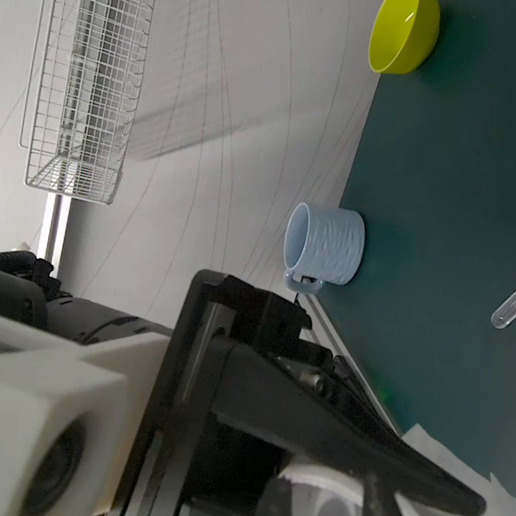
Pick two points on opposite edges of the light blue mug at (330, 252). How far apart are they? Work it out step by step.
Real span ~ 11.2 cm
Edges: (283, 246), (362, 257)
Apparent span = sqrt((362 - 283)**2 + (257 - 246)**2) = 80 px
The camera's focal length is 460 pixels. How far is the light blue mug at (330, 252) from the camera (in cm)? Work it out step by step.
Distance = focal length * real span / apparent span = 460 * 11.2 / 80 = 64.4 cm
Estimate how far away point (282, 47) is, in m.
0.657
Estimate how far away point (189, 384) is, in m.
0.138
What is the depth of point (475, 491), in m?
0.125
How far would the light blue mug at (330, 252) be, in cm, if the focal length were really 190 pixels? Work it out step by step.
Distance = focal length * real span / apparent span = 190 * 11.2 / 80 = 26.6 cm
